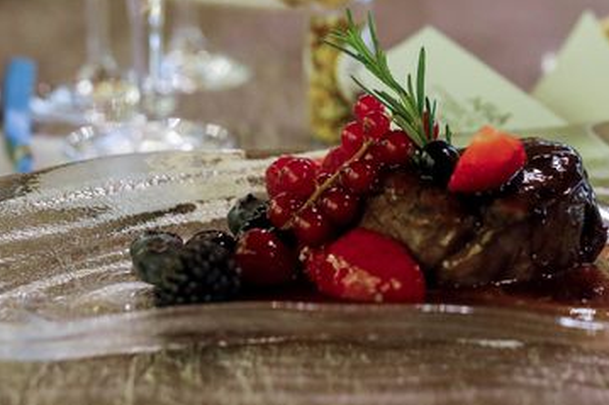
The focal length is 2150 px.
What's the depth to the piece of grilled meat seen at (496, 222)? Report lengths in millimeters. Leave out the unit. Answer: 701
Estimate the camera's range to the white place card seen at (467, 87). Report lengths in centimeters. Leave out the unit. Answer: 85.6
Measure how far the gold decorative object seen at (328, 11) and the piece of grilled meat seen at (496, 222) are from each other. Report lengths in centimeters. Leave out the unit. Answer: 21.1
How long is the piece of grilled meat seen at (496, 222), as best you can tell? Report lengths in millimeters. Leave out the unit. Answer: 77
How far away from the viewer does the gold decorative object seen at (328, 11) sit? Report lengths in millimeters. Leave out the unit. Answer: 887
